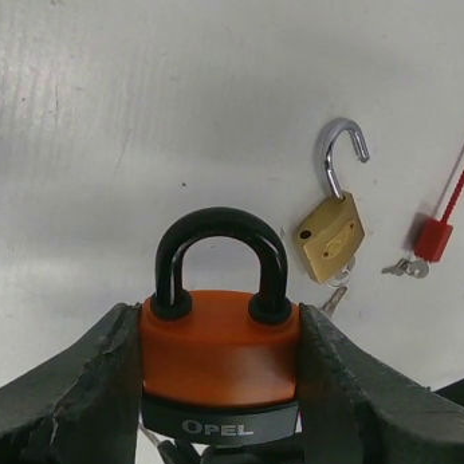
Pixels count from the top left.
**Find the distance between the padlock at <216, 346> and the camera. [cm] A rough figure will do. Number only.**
12

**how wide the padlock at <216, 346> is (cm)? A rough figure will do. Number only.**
4

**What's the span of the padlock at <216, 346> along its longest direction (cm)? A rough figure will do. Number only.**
6

